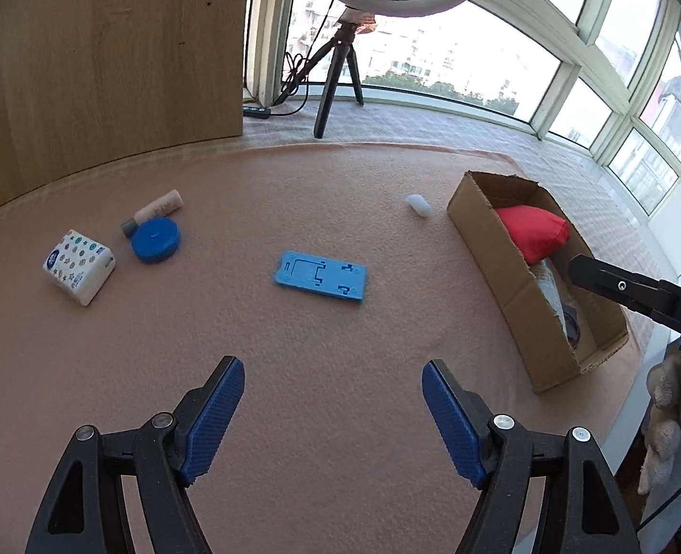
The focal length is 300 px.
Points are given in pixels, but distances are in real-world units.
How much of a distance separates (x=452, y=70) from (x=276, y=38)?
44.7 centimetres

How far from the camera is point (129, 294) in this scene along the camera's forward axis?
0.683 feet

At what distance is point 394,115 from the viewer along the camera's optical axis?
0.52 metres

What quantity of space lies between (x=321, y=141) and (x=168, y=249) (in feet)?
0.88

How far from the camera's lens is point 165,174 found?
301 millimetres

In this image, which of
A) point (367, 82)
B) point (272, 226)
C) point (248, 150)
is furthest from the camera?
point (367, 82)

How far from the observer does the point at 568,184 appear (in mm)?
590

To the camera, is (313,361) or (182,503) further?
(313,361)

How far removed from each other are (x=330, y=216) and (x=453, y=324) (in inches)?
6.48

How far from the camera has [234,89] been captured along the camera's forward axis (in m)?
0.32

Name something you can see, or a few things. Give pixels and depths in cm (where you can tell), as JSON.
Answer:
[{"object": "cardboard box", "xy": [509, 271], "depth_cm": 25.9}, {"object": "white patterned tissue pack", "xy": [78, 266]}, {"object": "small pink tube", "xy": [160, 207], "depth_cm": 24.8}, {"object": "pink mat", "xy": [332, 223], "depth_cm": 30.0}]

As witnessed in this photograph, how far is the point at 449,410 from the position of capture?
0.267ft

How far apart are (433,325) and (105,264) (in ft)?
0.98

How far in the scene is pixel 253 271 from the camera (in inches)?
9.76

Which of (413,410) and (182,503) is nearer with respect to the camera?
(182,503)

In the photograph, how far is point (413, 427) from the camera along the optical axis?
0.644 ft

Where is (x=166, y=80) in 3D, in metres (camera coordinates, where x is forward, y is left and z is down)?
(0.268, 0.221, -0.255)

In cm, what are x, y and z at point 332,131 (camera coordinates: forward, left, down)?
(42.4, 1.2, -22.9)
